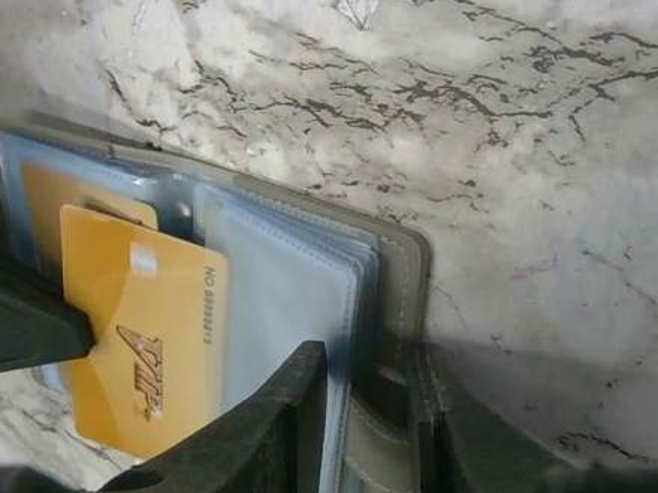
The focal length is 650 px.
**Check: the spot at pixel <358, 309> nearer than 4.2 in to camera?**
No.

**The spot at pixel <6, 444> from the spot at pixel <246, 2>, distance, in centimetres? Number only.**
30.5

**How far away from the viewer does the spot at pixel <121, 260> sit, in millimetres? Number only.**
190

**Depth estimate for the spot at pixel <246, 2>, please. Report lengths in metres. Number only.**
0.153

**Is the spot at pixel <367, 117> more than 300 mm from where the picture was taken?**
No.

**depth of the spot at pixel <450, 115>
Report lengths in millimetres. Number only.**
127

